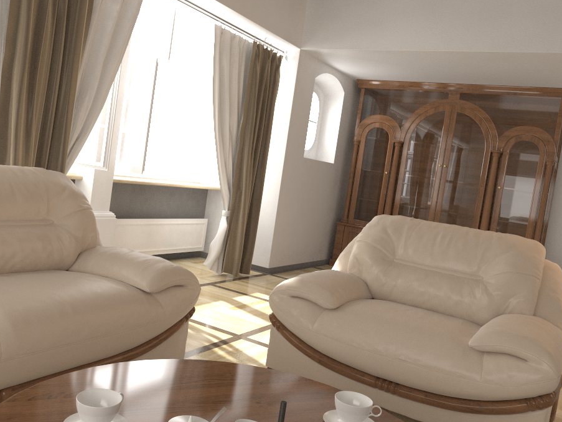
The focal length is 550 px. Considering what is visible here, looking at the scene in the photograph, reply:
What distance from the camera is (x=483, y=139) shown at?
6040 millimetres

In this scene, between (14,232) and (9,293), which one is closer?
(9,293)

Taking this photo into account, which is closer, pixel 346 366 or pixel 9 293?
pixel 9 293

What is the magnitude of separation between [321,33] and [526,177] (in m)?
2.62

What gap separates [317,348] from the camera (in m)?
2.59

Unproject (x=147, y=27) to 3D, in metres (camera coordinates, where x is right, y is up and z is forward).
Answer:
(-1.25, 1.70, 5.09)

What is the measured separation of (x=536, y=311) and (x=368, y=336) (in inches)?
35.3

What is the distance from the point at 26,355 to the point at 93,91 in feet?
7.20

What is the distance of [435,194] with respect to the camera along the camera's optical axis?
628 cm

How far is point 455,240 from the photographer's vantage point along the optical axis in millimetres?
2961

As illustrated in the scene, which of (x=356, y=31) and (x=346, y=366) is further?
(x=356, y=31)

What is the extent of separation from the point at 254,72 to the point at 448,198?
2.66m

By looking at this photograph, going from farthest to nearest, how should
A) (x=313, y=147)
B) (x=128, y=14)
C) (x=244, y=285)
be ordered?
1. (x=313, y=147)
2. (x=244, y=285)
3. (x=128, y=14)

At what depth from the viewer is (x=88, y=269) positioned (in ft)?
8.46

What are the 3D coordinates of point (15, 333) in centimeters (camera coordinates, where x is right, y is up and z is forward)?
(-87, -40, 180)

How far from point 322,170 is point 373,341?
4.10 metres

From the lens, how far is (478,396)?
2.24 m

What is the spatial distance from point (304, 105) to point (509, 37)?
81.2 inches

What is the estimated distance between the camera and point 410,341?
239 centimetres

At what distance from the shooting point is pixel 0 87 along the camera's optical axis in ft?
9.81

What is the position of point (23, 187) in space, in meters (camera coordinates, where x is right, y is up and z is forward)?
(-1.17, 0.10, 2.49)

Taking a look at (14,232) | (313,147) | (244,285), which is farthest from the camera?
(313,147)

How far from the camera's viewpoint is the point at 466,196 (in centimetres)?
612
